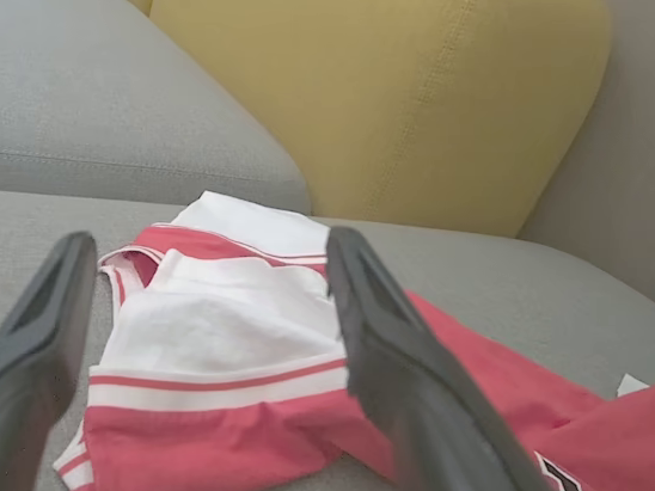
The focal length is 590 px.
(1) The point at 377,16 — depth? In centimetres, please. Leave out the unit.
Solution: 76.8
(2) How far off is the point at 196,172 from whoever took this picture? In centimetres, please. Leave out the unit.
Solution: 66.8
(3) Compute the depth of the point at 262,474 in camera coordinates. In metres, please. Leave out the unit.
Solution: 0.264
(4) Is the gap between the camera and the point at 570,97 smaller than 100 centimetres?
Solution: Yep.
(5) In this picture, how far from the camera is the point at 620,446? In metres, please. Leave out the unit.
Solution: 0.372
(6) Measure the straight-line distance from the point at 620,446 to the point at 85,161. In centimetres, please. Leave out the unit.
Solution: 51.2
